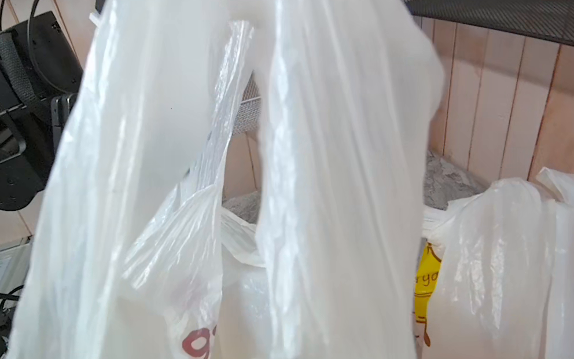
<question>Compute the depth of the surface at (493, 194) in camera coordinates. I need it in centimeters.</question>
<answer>roughly 26.6 centimeters</answer>
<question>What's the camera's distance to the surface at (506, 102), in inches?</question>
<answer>roughly 24.1 inches</answer>
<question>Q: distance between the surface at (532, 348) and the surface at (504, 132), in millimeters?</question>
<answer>roughly 464 millimeters</answer>
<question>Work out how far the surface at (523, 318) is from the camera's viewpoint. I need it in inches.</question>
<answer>roughly 9.3 inches</answer>
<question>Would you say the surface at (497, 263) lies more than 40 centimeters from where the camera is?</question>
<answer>no</answer>
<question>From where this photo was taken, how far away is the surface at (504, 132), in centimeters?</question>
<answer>roughly 62.7 centimeters</answer>
